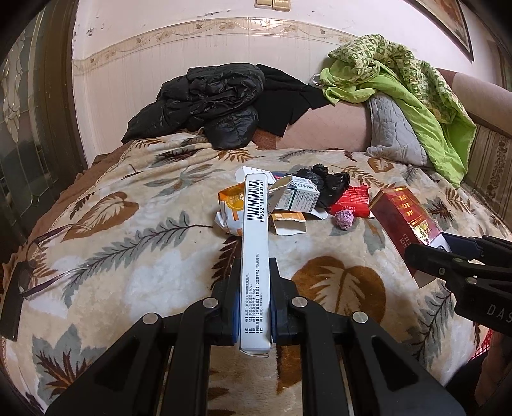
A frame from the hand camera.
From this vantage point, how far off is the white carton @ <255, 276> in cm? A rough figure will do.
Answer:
About 9 centimeters.
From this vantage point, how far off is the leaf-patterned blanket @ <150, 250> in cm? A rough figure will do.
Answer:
About 22 centimeters.
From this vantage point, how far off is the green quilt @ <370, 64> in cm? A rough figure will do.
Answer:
About 54 centimeters.
